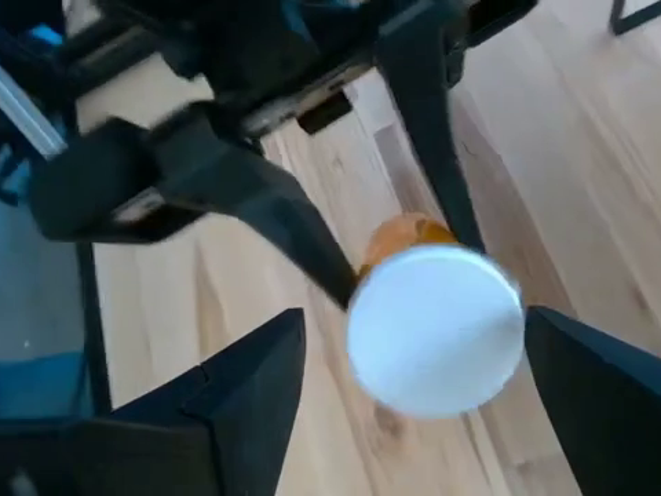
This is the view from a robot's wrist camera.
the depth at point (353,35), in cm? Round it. 14 centimeters
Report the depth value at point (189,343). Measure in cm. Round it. 41 centimeters
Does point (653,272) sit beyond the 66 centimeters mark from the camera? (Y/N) N
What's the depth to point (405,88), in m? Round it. 0.13 meters
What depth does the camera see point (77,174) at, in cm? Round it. 13 centimeters
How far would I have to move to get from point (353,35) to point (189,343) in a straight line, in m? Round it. 0.34 meters
